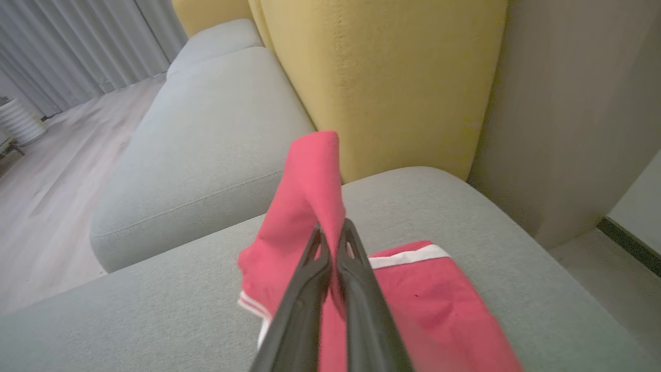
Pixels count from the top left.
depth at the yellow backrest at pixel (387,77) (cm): 38.9
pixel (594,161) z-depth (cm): 40.6
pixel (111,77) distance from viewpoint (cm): 283.8
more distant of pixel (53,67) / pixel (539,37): pixel (53,67)
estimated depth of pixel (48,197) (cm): 143.1
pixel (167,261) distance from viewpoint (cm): 36.2
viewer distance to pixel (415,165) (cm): 51.6
